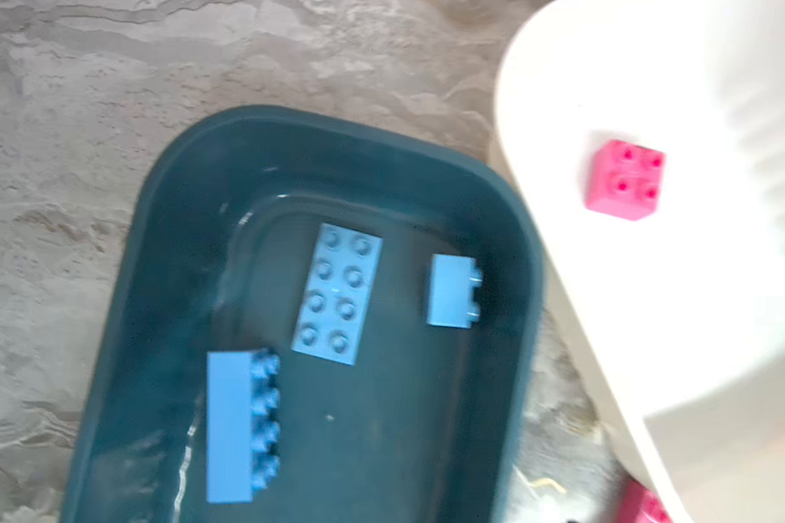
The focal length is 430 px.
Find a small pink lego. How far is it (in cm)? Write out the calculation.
Location: (626, 168)
Endpoints: (591, 171), (660, 189)
Size in pixels = sqrt((660 - 591)^2 + (189 - 171)^2) = 71 px
True size: about 3.6 cm
Depth = focal length * true size / size in pixels = 430 * 3.6 / 71 = 21.8 cm
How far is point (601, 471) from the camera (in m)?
0.243
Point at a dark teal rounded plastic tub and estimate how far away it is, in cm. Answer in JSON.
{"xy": [386, 495], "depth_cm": 22.9}
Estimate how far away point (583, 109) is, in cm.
24.6
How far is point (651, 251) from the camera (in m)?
0.248
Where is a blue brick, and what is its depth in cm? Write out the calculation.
Location: (339, 278)
Endpoints: (305, 286), (368, 301)
Size in pixels = sqrt((368 - 305)^2 + (301 - 286)^2) = 65 px
True size: about 3.3 cm
Depth = focal length * true size / size in pixels = 430 * 3.3 / 65 = 21.8 cm
